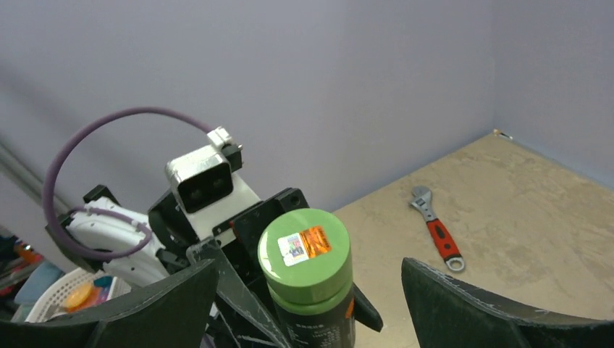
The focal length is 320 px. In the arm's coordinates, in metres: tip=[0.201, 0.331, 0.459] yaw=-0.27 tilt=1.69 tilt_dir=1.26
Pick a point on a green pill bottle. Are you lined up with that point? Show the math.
Green pill bottle: at (303, 246)
Going straight down, the gripper lands at: (315, 269)
Error right in the picture ~ -0.005 m
Error up in the picture ~ 0.014 m
Picture right, in the arm's axes = (cos(yaw), sin(yaw)) = (cos(-0.27), sin(-0.27)) = (0.964, -0.267)
Picture up, in the arm's axes = (-sin(yaw), cos(yaw)) = (0.267, 0.964)
Move = error right * picture right + error up * picture up = -0.005 * (0.964, -0.267) + 0.014 * (0.267, 0.964) = (-0.001, 0.015) m
Goal = tip + move = (0.201, 0.331) + (-0.001, 0.015) = (0.200, 0.346) m
Distance to move = sqrt((-0.001)**2 + 0.015**2) = 0.015 m
Lined up (within 0.02 m)? 0.015 < 0.02, so yes
